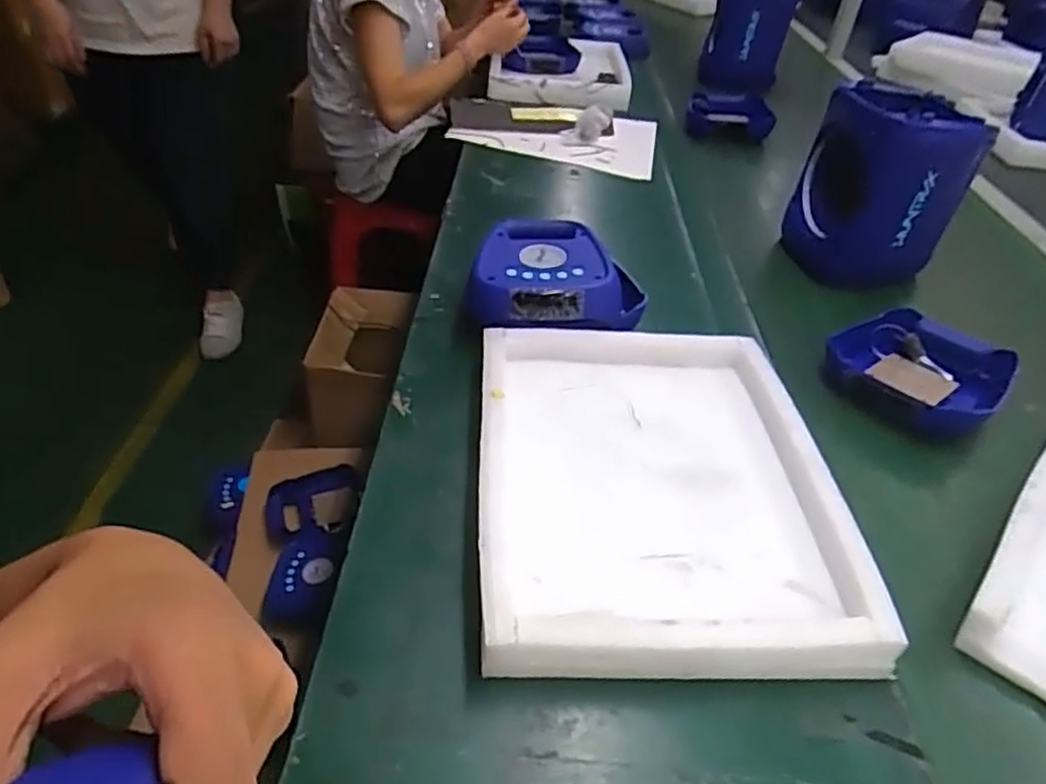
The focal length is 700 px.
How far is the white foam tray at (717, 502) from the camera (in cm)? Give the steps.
Opposite edges: (480, 639), (908, 642)
Physical span ≈ 36.2 cm
Apparent span = √((908 - 480)² + (642 - 639)²) = 428 px
Distance = focal length · physical span / apparent span = 700 · 36.2 / 428 = 59.2 cm
